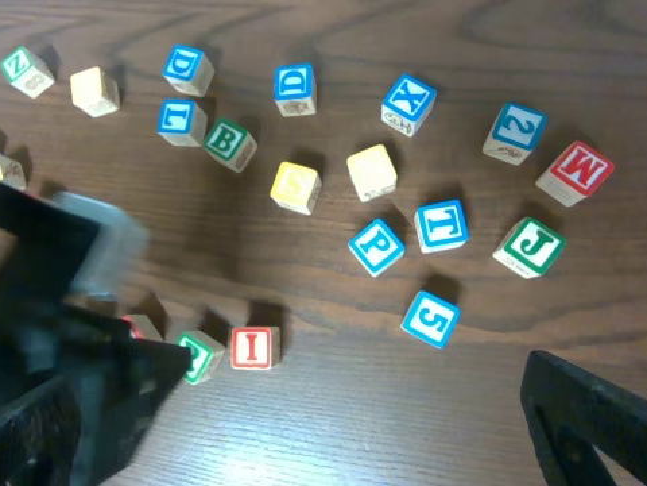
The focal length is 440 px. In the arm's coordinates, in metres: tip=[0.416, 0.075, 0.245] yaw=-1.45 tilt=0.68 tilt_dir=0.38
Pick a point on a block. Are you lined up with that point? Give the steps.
Block: pixel (573, 177)
Where the gripper would land, going straight down: (353, 357)
Gap right in the picture ≈ 0.155 m
Gap up in the picture ≈ 0.122 m
Picture right, in the arm's axes = (cos(yaw), sin(yaw)) = (cos(-1.45), sin(-1.45)) = (0.121, -0.993)
Picture up, in the arm's axes = (-sin(yaw), cos(yaw)) = (0.993, 0.121)
Move = gap right × picture right + gap up × picture up = 0.155 × (0.121, -0.993) + 0.122 × (0.993, 0.121) = (0.140, -0.139) m
Goal = tip + move = (0.416, 0.075) + (0.140, -0.139) = (0.556, -0.064) m
Length of the move = √(0.140² + (-0.139)²) = 0.197 m
Lined up (within 0.02 m)? 0.197 ≥ 0.02, so no
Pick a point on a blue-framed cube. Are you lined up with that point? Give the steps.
Blue-framed cube: pixel (432, 316)
Where the gripper would land, going straight down: (353, 357)
Gap right in the picture ≈ 0.057 m
Gap up in the picture ≈ 0.029 m
Picture right, in the arm's axes = (cos(yaw), sin(yaw)) = (cos(-1.45), sin(-1.45)) = (0.121, -0.993)
Picture up, in the arm's axes = (-sin(yaw), cos(yaw)) = (0.993, 0.121)
Move = gap right × picture right + gap up × picture up = 0.057 × (0.121, -0.993) + 0.029 × (0.993, 0.121) = (0.036, -0.053) m
Goal = tip + move = (0.416, 0.075) + (0.036, -0.053) = (0.452, 0.022) m
Length of the move = √(0.036² + (-0.053)²) = 0.064 m
Lined up (within 0.02 m)? 0.064 ≥ 0.02, so no
